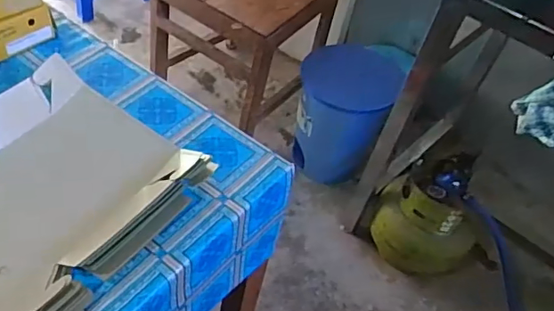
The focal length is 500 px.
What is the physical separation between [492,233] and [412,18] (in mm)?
722

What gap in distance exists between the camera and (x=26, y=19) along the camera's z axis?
0.617 m

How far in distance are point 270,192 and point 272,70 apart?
1323 mm

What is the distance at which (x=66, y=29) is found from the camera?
0.684 meters

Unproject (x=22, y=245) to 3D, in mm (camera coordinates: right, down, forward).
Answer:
(-253, 89, 467)

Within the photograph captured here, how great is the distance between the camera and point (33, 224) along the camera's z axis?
0.477 meters

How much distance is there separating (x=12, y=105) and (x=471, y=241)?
1079mm

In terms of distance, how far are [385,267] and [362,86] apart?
1.550 ft

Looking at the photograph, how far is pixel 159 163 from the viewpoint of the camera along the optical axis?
1.751 feet

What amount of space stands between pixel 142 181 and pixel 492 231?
1119 millimetres

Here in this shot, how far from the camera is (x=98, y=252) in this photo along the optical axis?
0.425 metres

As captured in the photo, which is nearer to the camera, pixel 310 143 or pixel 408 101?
pixel 408 101

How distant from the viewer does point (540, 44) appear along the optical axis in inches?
34.39

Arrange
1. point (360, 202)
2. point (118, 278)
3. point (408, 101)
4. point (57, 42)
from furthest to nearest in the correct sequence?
1. point (360, 202)
2. point (408, 101)
3. point (57, 42)
4. point (118, 278)

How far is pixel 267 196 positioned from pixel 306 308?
0.758m

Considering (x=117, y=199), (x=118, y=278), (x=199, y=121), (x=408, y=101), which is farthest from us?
(x=408, y=101)

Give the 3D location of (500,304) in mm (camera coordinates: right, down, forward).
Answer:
(521, 358, 1260)

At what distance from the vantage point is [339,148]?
56.54 inches

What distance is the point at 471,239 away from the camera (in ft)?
4.131

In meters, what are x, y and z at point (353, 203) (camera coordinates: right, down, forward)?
(0.192, 0.130, 1.359)

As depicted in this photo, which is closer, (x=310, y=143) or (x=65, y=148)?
(x=65, y=148)

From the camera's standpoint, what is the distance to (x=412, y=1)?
5.470 ft
